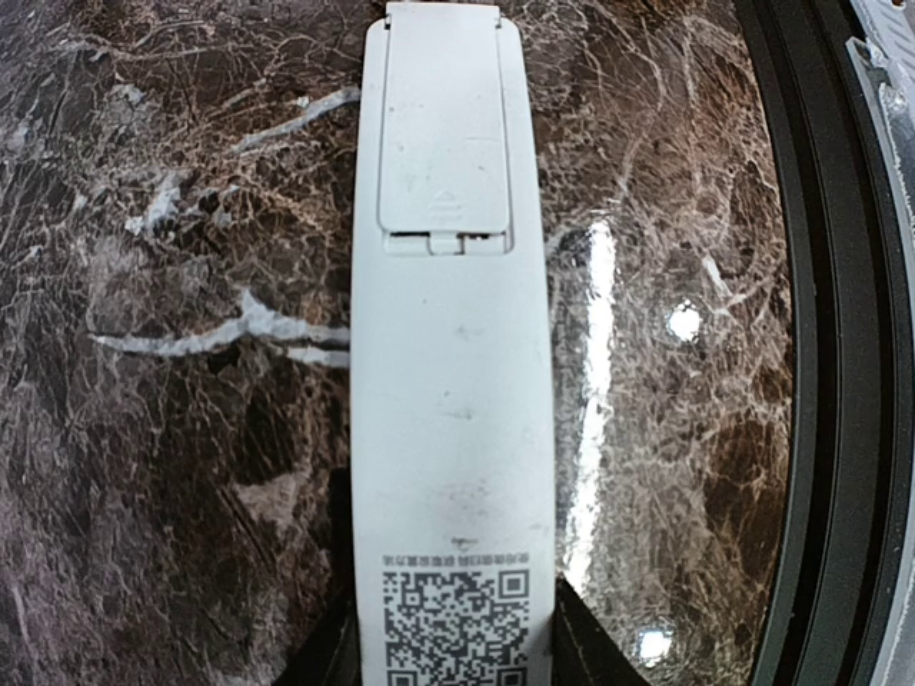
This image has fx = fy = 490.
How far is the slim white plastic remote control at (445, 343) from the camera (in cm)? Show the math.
Physical size ≈ 3.5 cm
Edges: (348, 347), (550, 340)
Apparent size = √((550 − 348)² + (347 − 340)²) = 202 px
Depth = focal length × physical size ÷ apparent size = 490 × 3.5 ÷ 202 = 8.5 cm
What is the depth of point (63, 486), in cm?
9.7
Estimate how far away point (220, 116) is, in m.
0.11
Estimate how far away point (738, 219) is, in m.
0.11
